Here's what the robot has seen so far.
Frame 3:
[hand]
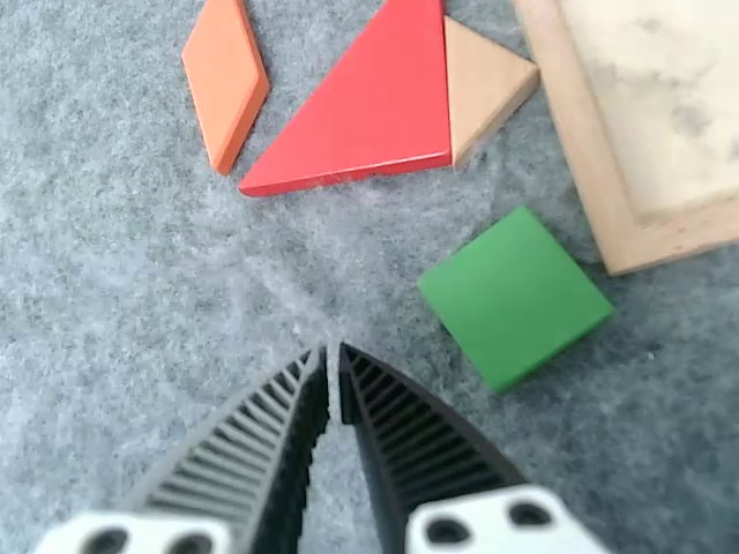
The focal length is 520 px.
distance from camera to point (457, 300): 13.0 cm
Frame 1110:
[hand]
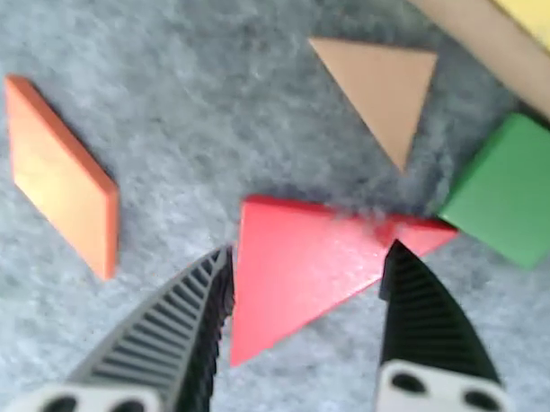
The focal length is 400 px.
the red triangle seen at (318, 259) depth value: 14.3 cm
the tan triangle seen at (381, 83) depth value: 11.9 cm
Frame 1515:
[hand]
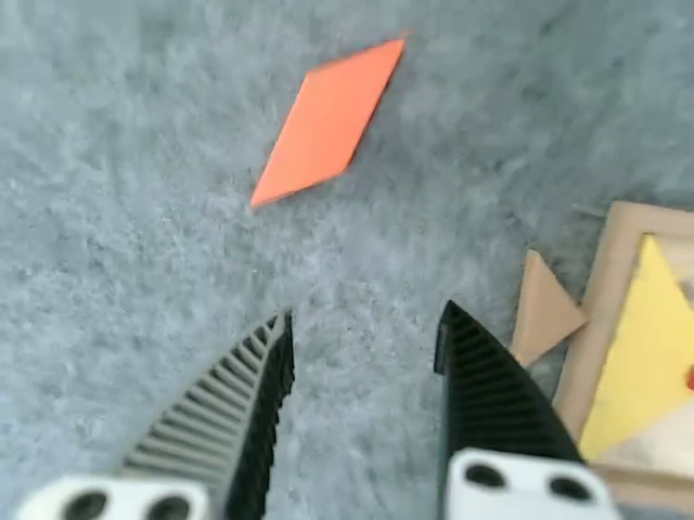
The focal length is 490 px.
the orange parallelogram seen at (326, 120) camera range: 16.2 cm
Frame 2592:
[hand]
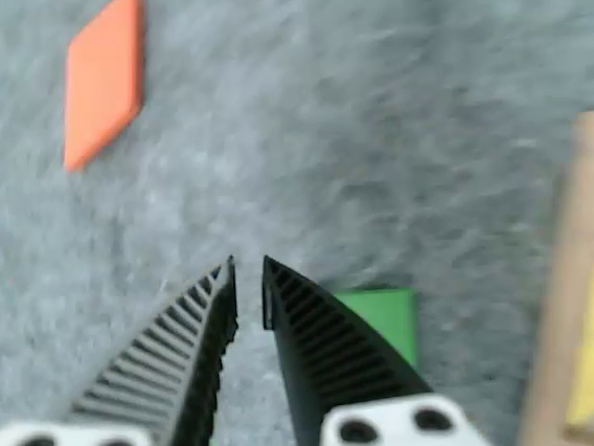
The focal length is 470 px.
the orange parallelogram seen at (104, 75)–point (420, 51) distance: 11.6 cm
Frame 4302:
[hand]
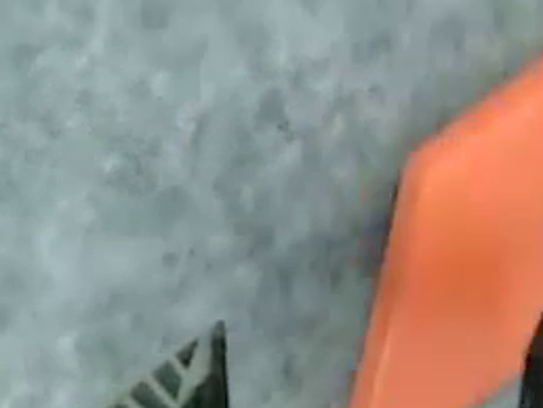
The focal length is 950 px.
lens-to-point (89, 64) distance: 12.4 cm
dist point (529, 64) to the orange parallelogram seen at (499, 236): 2.3 cm
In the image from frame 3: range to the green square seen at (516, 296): 12.6 cm
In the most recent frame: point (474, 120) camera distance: 12.3 cm
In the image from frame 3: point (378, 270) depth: 15.0 cm
